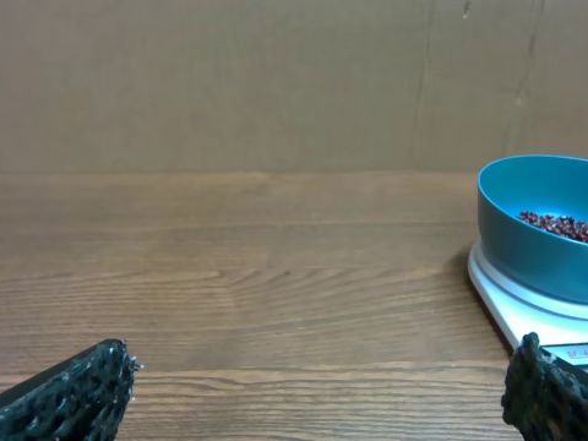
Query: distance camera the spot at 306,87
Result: That's 55.9 centimeters.
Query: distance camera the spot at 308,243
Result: That's 44.3 centimeters.
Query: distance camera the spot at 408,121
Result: That's 57.6 centimeters.
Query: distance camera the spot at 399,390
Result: That's 27.5 centimeters.
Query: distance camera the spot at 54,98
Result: That's 58.3 centimeters.
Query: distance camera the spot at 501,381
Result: That's 27.6 centimeters.
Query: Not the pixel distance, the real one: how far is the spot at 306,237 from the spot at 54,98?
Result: Roughly 41.8 centimeters in a straight line.
